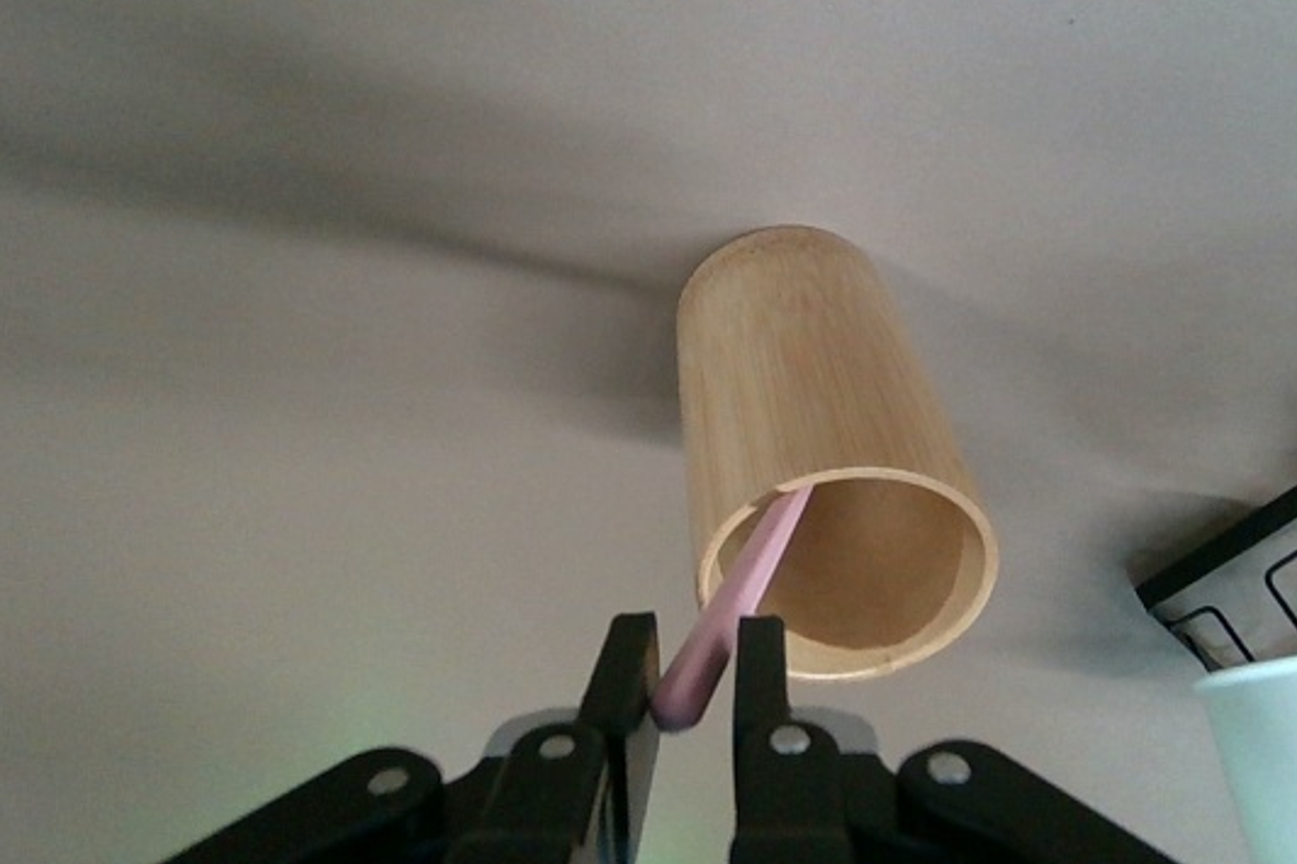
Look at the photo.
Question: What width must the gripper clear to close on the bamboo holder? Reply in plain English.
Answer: The bamboo holder is approximately 7.4 centimeters in width.

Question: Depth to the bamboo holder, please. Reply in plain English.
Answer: In camera coordinates, the bamboo holder has a depth of 23.2 centimeters.

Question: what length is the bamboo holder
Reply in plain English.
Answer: End to end, the bamboo holder spans about 14.5 centimeters.

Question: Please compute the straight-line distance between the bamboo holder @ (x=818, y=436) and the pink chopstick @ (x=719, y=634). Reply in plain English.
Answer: From the bamboo holder to the pink chopstick it is 7.9 centimeters.

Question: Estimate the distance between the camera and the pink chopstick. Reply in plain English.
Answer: From the lens, the pink chopstick is about 16.1 centimeters away.

